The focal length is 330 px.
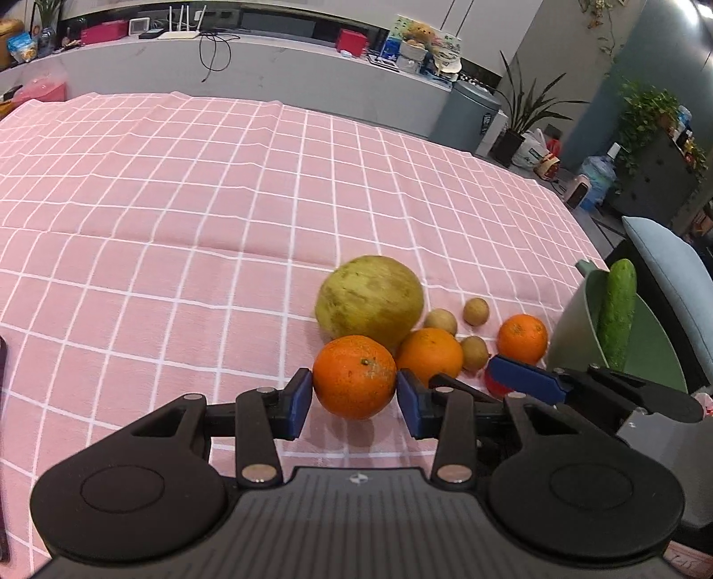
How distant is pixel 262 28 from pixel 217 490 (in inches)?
75.82

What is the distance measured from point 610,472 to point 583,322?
0.202 m

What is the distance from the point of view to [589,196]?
181.9cm

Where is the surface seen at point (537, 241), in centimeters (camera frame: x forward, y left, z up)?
(42.3, -25.7, 8.0)

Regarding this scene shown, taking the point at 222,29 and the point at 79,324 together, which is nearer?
the point at 79,324

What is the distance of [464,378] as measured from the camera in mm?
236

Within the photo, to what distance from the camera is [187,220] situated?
248 millimetres

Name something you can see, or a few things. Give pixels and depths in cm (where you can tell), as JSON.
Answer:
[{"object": "cucumber", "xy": [616, 311], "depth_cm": 23.9}, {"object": "large yellow-green pomelo", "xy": [370, 300], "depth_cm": 18.4}, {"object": "pink checked tablecloth", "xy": [178, 201], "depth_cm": 25.9}, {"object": "green bowl", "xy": [575, 330], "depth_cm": 22.2}, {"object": "grey-blue chair", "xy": [668, 275]}]

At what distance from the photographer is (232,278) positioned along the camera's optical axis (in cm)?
22.9

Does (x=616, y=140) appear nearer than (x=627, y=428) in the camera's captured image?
No

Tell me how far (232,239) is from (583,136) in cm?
266.1

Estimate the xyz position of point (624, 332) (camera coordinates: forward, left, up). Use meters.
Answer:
(0.232, -0.245, -0.032)

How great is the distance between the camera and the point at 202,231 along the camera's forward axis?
246 millimetres

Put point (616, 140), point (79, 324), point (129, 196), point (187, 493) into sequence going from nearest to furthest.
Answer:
point (187, 493) < point (79, 324) < point (129, 196) < point (616, 140)

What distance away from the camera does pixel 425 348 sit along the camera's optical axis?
201 millimetres

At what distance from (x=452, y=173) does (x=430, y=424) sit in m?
0.444

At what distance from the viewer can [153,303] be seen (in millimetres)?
195

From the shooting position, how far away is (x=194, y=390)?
17.2cm
